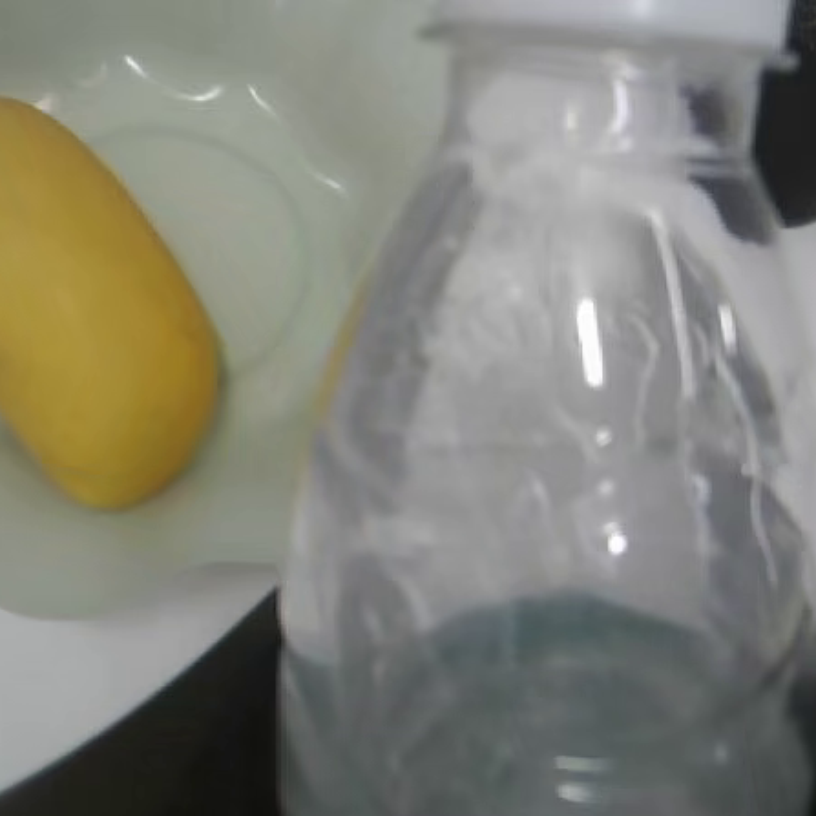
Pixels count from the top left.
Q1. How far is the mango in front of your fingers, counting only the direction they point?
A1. Measured along the approach axis, the fingertips are short of the mango by 12.6 centimeters.

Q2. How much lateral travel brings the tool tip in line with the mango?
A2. The horizontal offset in the image from the tool tip to the mango is 11.9 centimeters to the left.

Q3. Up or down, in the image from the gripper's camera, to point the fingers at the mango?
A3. Pointing the TCP at the mango means moving it in the image up.

